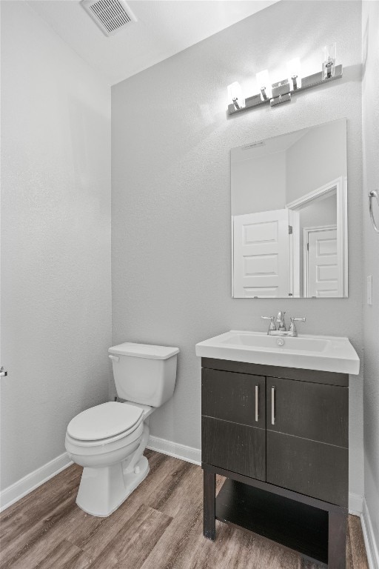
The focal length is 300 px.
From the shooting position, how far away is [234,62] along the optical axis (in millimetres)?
1875

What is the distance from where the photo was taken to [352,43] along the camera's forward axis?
5.03 feet

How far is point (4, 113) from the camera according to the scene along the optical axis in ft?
5.36

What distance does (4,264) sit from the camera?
1.63 meters

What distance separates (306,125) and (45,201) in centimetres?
161

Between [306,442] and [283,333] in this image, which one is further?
[283,333]

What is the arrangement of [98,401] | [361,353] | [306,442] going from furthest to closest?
[98,401], [361,353], [306,442]

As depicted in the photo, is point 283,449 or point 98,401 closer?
point 283,449

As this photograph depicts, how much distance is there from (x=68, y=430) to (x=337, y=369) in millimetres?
1341

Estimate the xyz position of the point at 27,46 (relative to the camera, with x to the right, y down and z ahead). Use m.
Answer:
(-0.96, -1.41, 1.76)

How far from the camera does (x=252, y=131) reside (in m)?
1.82

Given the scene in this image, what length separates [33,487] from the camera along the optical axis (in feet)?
5.75

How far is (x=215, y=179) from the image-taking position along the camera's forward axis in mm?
1937

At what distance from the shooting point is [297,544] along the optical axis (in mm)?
1248

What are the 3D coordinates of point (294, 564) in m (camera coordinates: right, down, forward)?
(0.45, 1.18, 1.26)

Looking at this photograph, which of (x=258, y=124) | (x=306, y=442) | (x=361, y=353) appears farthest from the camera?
(x=258, y=124)

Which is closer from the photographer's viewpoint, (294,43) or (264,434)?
(264,434)

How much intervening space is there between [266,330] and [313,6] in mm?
1818

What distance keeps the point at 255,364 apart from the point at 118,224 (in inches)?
62.4

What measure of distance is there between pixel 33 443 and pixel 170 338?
1030 mm

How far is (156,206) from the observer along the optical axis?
217cm

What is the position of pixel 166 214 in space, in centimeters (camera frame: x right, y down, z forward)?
(-16, -50, 212)

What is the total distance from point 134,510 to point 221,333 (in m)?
1.07
